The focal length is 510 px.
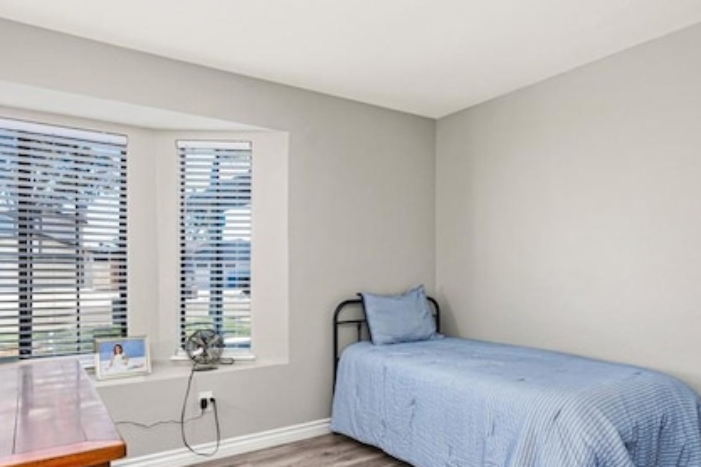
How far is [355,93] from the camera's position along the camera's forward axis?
3742 mm

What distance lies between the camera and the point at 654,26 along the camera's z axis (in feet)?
8.83

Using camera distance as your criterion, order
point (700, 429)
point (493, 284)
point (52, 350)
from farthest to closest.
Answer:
point (493, 284) > point (52, 350) > point (700, 429)

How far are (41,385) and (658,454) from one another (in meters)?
2.54

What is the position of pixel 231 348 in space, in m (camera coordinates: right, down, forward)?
(-0.83, 0.81, 3.60)

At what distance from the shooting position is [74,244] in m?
3.25

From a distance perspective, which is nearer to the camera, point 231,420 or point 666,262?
point 666,262

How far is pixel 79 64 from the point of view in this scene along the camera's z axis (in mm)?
2907

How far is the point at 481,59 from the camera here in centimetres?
313

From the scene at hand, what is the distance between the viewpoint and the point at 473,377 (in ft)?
8.38

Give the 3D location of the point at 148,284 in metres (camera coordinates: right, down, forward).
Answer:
(-1.32, 0.35, 3.45)

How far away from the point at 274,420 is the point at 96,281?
1.45 meters

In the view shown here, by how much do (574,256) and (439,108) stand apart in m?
1.58

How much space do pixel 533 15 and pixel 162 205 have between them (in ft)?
8.32

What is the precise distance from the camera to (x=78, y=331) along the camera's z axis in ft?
10.6

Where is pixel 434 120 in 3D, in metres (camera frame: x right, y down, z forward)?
(0.71, -0.93, 4.34)

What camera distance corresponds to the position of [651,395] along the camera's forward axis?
88.3 inches

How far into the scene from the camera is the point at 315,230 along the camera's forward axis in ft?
12.0

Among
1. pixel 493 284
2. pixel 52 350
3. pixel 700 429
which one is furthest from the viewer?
pixel 493 284

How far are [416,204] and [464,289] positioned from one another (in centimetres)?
80

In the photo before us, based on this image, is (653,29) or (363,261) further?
(363,261)

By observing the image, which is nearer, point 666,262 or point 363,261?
point 666,262

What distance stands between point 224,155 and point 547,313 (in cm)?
246
